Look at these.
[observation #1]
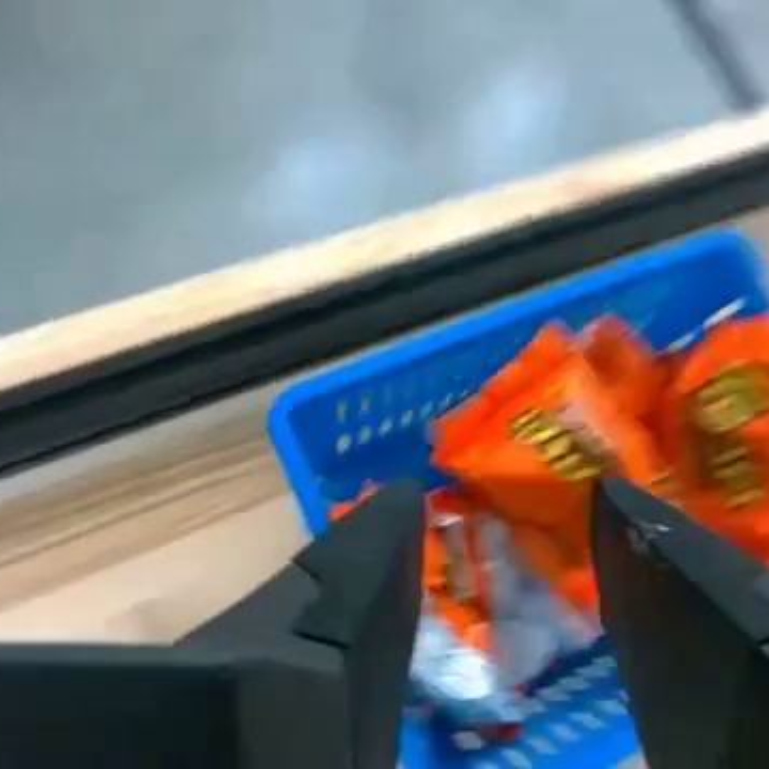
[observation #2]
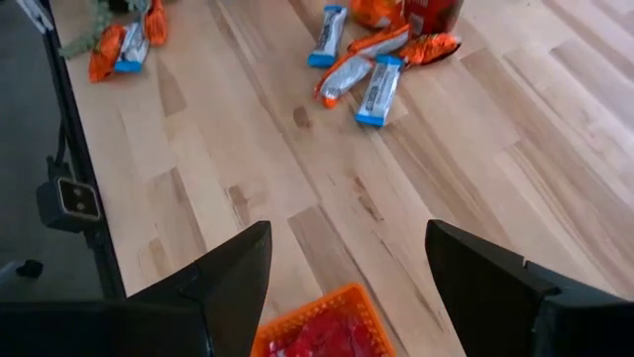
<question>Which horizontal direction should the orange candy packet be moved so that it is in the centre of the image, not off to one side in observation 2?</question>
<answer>left</answer>
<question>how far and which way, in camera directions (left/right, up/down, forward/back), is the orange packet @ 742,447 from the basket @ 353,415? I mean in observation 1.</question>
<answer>0.109 m right / 0.009 m down / 0.006 m forward</answer>
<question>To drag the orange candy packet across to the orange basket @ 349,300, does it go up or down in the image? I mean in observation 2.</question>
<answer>down</answer>
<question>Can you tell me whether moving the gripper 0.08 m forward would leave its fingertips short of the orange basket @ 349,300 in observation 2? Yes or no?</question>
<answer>yes</answer>
